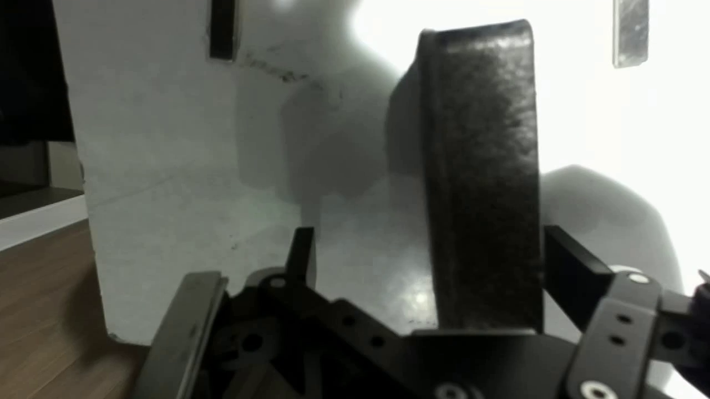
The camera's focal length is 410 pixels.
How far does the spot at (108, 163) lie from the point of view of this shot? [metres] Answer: Looks like 0.179 metres.
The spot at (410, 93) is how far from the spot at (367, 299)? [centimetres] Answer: They're about 8.7 centimetres apart.
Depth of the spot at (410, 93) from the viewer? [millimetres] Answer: About 152 millimetres from the camera.
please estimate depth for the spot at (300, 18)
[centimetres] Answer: It's about 15.1 centimetres away.
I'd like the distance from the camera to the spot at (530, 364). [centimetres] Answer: Roughly 8.6 centimetres from the viewpoint.
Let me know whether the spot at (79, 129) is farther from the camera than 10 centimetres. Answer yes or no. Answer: Yes
